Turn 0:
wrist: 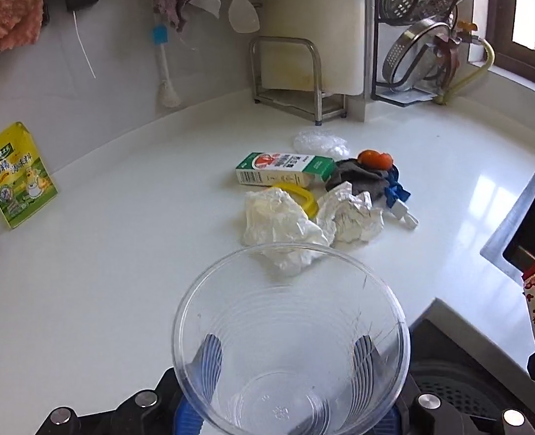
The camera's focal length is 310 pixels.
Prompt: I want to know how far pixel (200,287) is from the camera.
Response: 98 mm

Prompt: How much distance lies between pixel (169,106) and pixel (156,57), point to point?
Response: 111 mm

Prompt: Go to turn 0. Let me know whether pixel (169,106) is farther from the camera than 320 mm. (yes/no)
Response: yes

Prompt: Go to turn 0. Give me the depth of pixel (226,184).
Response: 426 mm

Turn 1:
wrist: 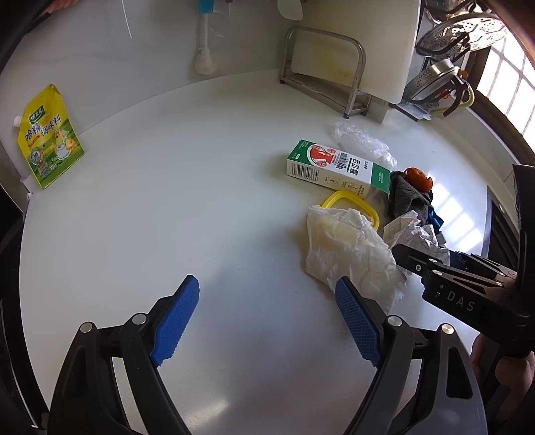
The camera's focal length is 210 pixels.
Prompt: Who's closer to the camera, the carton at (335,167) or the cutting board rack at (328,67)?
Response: the carton

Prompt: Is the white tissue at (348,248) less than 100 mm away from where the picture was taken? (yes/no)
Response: no

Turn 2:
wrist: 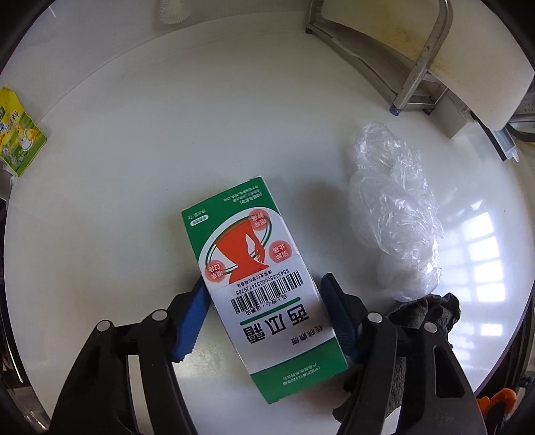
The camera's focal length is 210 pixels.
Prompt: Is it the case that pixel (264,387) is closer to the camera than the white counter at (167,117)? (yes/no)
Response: yes

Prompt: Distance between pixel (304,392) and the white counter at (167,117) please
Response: 255 mm

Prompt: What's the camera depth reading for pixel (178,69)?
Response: 187 mm

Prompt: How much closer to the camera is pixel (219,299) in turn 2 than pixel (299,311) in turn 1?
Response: 63 mm

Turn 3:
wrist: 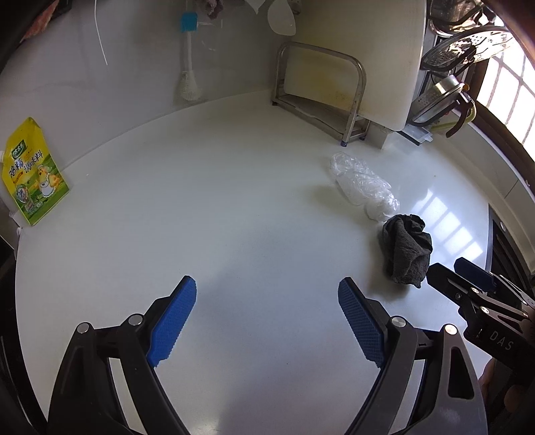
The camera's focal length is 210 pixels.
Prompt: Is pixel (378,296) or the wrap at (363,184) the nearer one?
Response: pixel (378,296)

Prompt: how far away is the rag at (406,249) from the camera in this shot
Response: 173 mm

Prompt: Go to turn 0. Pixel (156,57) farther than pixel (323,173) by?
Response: 165 mm

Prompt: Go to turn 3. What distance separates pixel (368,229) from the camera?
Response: 236 mm

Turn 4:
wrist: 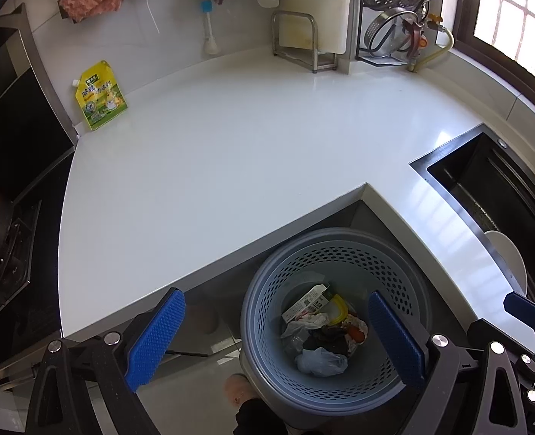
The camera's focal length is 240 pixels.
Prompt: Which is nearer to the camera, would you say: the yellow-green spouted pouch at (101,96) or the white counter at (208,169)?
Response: the white counter

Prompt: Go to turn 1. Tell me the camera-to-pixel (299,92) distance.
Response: 413 mm

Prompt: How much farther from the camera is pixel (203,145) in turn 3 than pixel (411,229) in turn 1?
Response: 156 mm

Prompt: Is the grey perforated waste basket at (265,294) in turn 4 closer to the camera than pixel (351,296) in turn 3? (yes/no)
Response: no

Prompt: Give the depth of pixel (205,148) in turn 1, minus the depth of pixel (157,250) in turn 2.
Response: 136 mm

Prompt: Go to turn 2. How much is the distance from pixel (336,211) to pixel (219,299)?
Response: 94 mm

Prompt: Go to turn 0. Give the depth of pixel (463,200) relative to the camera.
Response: 358 mm

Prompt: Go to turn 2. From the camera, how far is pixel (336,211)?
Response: 136 mm

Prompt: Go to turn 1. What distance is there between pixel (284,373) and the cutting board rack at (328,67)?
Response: 488 mm

